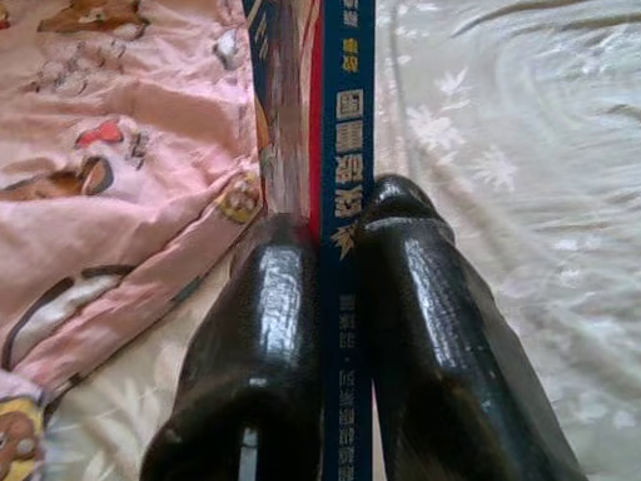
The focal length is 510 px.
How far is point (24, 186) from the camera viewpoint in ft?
1.907

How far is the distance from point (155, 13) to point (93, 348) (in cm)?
66.2

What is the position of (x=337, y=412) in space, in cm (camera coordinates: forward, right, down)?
(8.6, 0.3, 3.0)

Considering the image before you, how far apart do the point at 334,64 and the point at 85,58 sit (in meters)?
0.843

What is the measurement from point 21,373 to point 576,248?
1.720ft

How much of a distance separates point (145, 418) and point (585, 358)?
1.214 ft

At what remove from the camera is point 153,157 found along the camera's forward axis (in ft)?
1.996

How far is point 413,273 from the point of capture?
0.223 ft

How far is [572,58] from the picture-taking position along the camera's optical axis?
2.348 feet

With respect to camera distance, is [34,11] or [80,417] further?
[34,11]

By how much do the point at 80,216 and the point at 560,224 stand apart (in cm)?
48.4

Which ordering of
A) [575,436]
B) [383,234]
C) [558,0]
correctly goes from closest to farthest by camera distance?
[383,234] → [575,436] → [558,0]

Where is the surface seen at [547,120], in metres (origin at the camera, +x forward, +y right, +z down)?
(0.631, 0.286, -0.151)

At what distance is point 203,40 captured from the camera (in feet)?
2.597

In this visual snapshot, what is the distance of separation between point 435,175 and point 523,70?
10.09 inches

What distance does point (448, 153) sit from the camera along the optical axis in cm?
60.6

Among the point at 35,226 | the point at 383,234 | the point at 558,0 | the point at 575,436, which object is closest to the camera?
the point at 383,234

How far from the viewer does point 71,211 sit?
0.490m

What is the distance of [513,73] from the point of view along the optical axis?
27.64 inches

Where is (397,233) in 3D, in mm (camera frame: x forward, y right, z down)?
(74, 11, -1)

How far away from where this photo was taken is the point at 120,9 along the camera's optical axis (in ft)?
2.910

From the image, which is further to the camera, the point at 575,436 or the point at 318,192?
the point at 575,436

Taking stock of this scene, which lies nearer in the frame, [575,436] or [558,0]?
[575,436]
